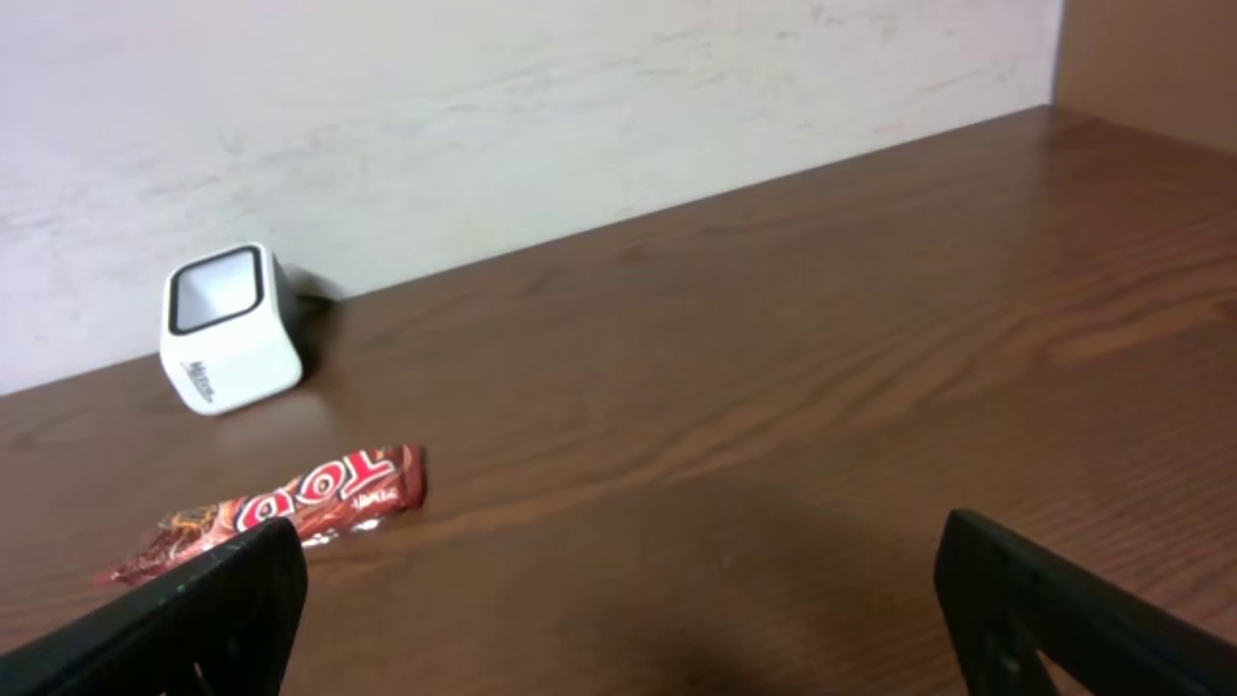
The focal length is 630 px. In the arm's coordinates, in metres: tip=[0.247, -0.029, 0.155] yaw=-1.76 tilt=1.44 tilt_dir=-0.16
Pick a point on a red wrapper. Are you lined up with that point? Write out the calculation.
Red wrapper: at (362, 486)
Spot straight below the gripper: below the picture
Gap right in the picture ≈ -0.171 m
Gap up in the picture ≈ 0.183 m
Picture right, in the arm's axes = (cos(yaw), sin(yaw)) = (cos(-1.76), sin(-1.76)) = (-0.188, -0.982)
Picture up, in the arm's axes = (-sin(yaw), cos(yaw)) = (0.982, -0.188)
Move = gap right × picture right + gap up × picture up = -0.171 × (-0.188, -0.982) + 0.183 × (0.982, -0.188) = (0.212, 0.134) m
Target = tip + move = (0.247, -0.029) + (0.212, 0.134) = (0.459, 0.105) m
Length of the move = √(0.212² + 0.134²) = 0.251 m
Lined up (within 0.02 m)? 0.251 ≥ 0.02, so no
